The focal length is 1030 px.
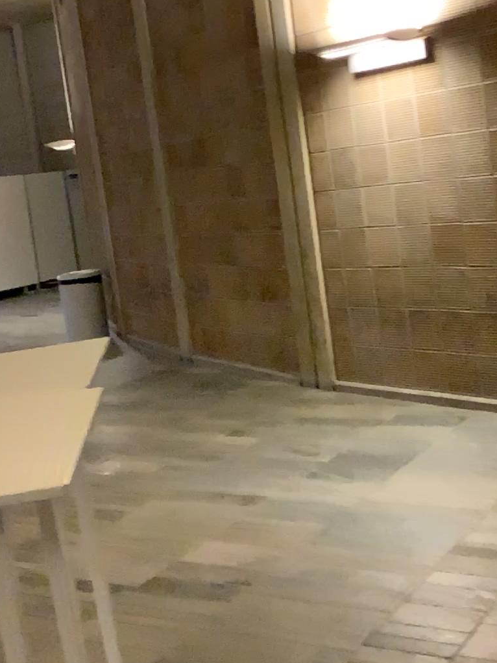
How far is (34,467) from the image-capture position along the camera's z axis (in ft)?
4.40

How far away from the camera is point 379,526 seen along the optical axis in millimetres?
4284

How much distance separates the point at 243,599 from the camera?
3.76 m

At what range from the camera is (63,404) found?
1665 millimetres

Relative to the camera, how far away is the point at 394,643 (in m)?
3.28

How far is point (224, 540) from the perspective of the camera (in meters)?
4.35

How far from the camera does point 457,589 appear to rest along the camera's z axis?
3.59 m

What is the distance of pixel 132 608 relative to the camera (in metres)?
3.81
